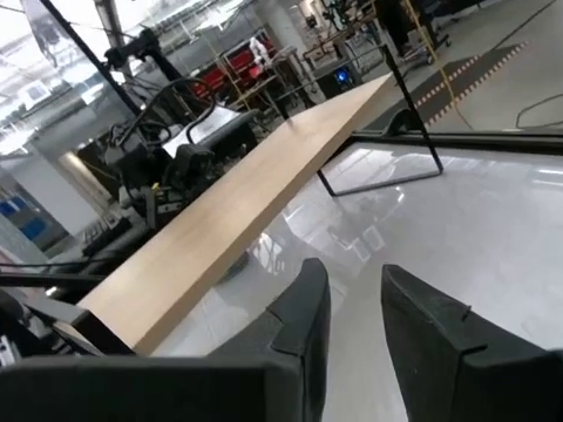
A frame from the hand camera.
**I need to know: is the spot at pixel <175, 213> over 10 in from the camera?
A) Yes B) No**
A

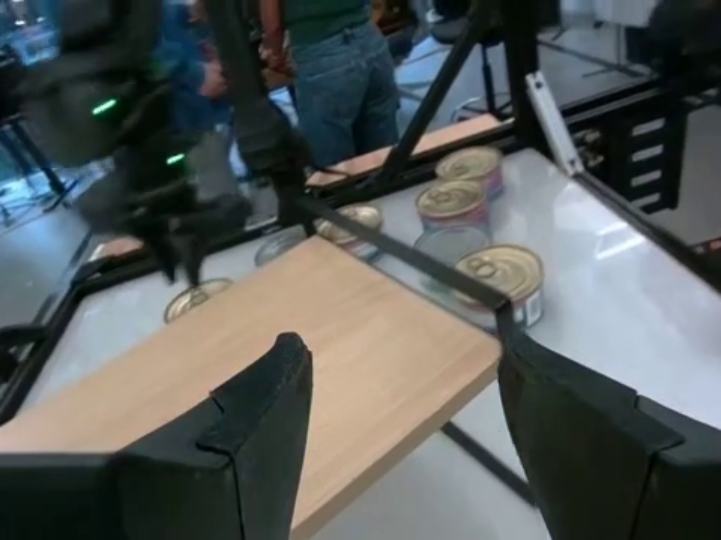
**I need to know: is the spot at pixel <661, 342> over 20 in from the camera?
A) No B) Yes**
A

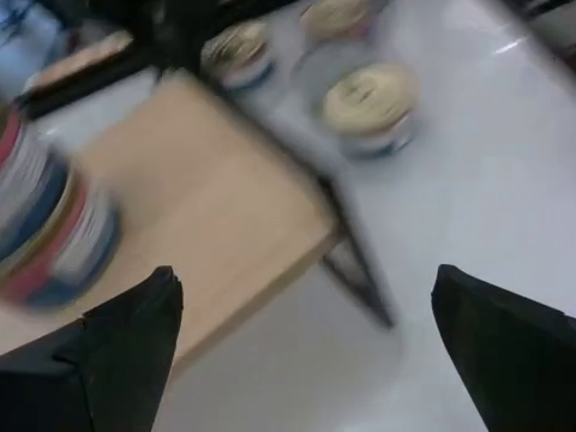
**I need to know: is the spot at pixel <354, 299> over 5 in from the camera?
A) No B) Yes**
B

